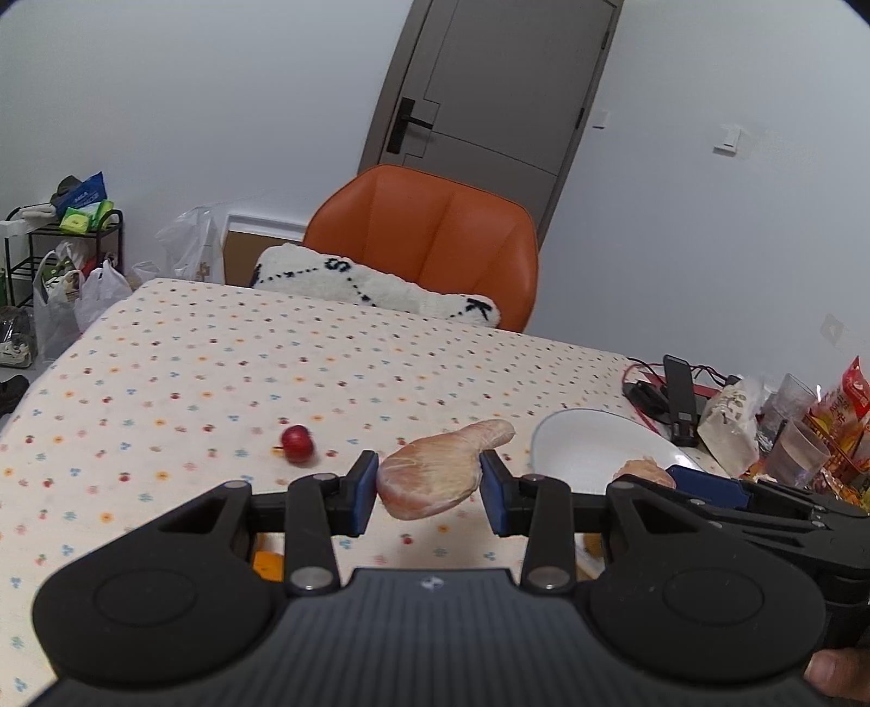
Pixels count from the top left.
### Check which of the small red fruit at (298,444) and the grey door at (490,98) is farther from the camera.
the grey door

### Check which of the dotted tablecloth at (218,354) and the white cushion at (376,289) is farther from the camera.
the white cushion

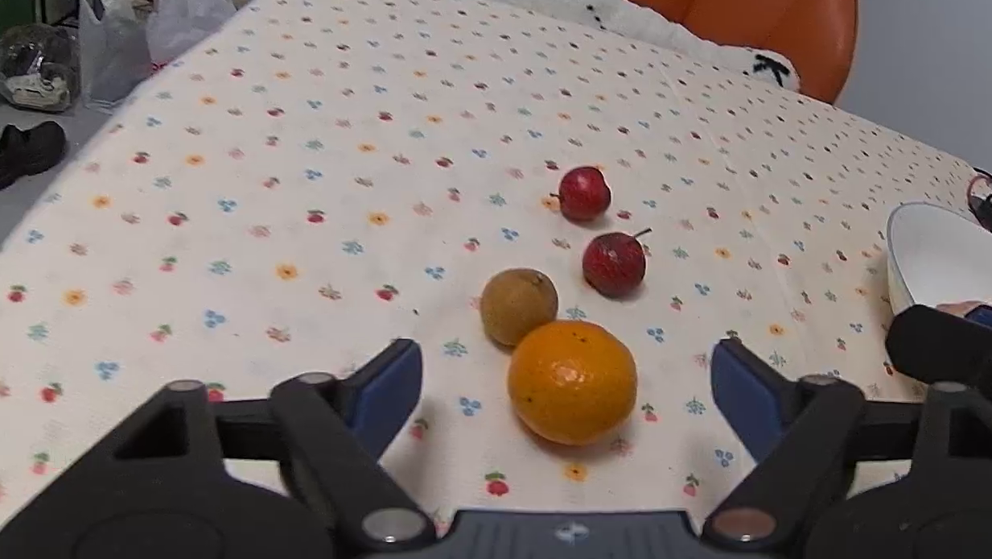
### Check which of the round orange tangerine at (570,381) and the floral-cloth counter at (294,167) is farther from the camera.
the floral-cloth counter

